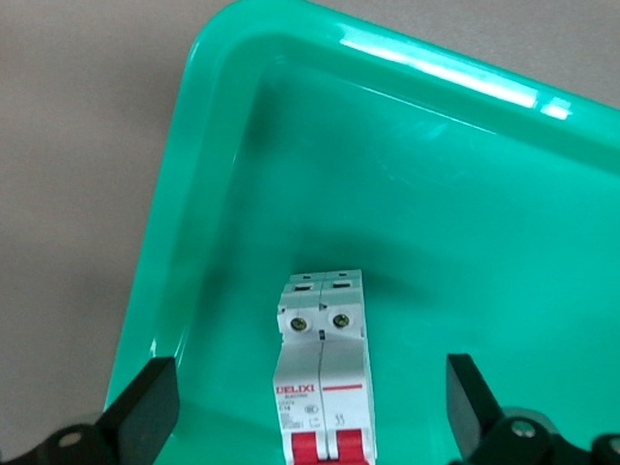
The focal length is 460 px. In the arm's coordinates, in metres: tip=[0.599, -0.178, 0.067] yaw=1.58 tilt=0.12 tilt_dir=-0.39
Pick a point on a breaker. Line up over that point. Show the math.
Breaker: at (321, 381)
Spot straight below the gripper: (318, 326)
Error right in the image ≈ 0.004 m
Error up in the image ≈ -0.011 m
Image right, in the arm's axes = (cos(yaw), sin(yaw)) = (cos(1.58), sin(1.58)) = (-0.009, 1.000)
Image up, in the arm's axes = (-sin(yaw), cos(yaw)) = (-1.000, -0.009)
Move = error right × image right + error up × image up = 0.004 × (-0.009, 1.000) + (-0.011) × (-1.000, -0.009) = (0.011, 0.004) m
Target = tip + move = (0.599, -0.178) + (0.011, 0.004) = (0.610, -0.174) m
Distance to move = √(0.011² + 0.004²) = 0.012 m
Already lined up (within 0.02 m)? 0.012 < 0.02, so yes
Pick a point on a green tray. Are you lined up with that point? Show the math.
Green tray: at (528, 228)
Spot straight below the gripper: (318, 326)
Error right in the image ≈ 0.099 m
Error up in the image ≈ 0.028 m
Image right, in the arm's axes = (cos(yaw), sin(yaw)) = (cos(1.58), sin(1.58)) = (-0.009, 1.000)
Image up, in the arm's axes = (-sin(yaw), cos(yaw)) = (-1.000, -0.009)
Move = error right × image right + error up × image up = 0.099 × (-0.009, 1.000) + 0.028 × (-1.000, -0.009) = (-0.029, 0.099) m
Target = tip + move = (0.599, -0.178) + (-0.029, 0.099) = (0.570, -0.079) m
Distance to move = √((-0.029)² + 0.099²) = 0.103 m
Lined up (within 0.02 m)? 0.103 ≥ 0.02, so no
